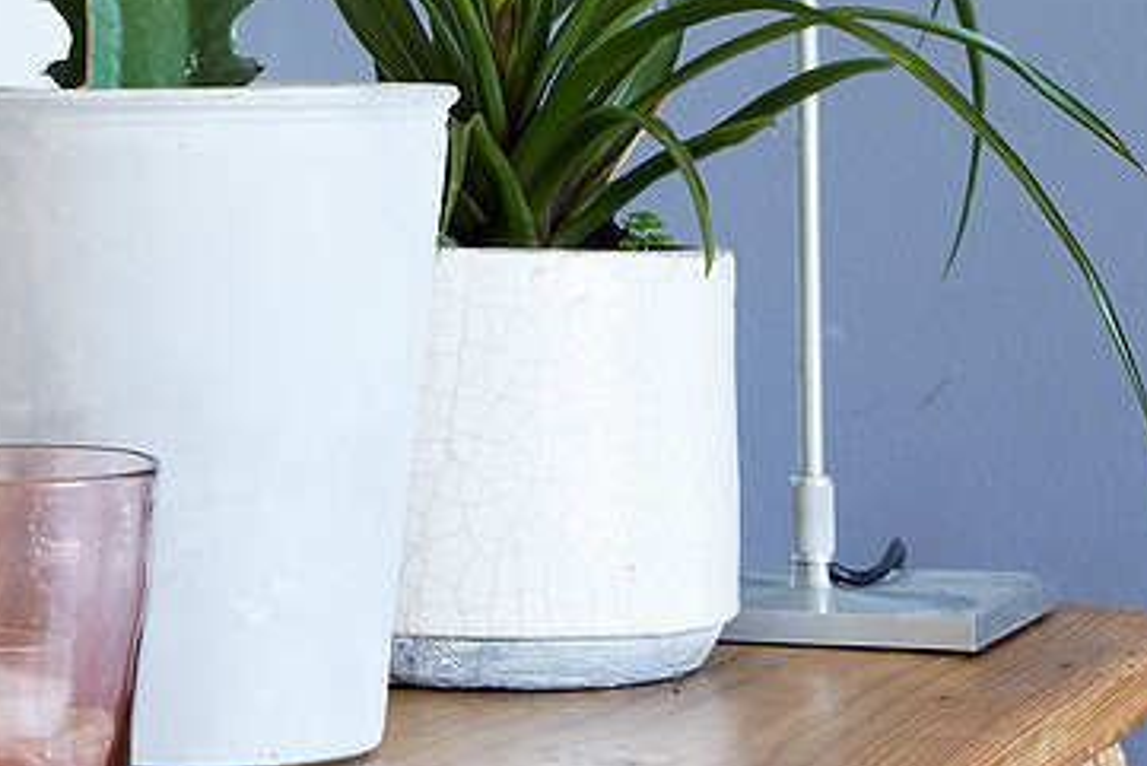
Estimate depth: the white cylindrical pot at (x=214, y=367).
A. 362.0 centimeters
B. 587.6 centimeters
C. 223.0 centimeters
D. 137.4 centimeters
D
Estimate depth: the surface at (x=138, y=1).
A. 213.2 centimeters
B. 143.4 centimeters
B
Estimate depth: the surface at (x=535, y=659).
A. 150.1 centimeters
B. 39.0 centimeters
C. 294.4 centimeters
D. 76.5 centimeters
A
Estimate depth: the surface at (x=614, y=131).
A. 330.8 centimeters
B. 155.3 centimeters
B
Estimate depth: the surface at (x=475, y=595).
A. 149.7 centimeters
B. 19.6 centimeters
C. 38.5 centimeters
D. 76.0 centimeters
A
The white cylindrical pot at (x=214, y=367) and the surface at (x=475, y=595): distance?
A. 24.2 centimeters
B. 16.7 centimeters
B
